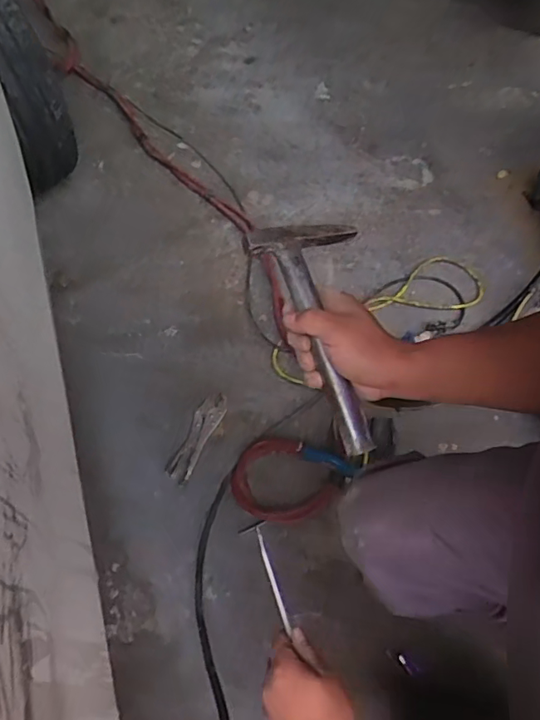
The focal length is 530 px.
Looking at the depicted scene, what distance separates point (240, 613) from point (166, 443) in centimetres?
34.7

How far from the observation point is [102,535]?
0.97 m

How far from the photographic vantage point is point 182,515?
3.366ft

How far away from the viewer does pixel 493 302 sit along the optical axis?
4.130ft

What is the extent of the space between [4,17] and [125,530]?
99.7 centimetres

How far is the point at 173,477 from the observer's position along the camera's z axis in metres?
1.04

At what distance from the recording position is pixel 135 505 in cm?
100.7

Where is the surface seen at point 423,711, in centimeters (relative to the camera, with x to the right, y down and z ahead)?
(24.0, 54.9, 82.8)

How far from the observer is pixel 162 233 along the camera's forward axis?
139.7cm

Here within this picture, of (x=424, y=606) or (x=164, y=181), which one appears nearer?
(x=424, y=606)

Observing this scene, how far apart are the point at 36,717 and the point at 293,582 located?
652mm

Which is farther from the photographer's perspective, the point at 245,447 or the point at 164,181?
the point at 164,181

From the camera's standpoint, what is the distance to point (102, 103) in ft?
5.62

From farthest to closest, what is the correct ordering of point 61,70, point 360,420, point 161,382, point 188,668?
point 61,70 → point 161,382 → point 188,668 → point 360,420

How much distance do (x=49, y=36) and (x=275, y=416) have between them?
4.807 ft

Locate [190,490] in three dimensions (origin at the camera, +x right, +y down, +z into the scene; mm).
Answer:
(-156, 256, 1041)

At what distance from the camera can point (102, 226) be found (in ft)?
4.35

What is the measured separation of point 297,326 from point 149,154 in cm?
124.6

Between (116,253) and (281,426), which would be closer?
(281,426)

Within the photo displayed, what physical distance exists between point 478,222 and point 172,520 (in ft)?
3.60

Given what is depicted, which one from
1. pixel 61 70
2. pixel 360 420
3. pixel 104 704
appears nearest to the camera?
pixel 360 420

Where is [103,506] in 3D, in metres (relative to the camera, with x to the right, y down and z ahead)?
(-0.311, 0.273, 0.987)

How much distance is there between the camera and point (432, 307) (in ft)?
4.19
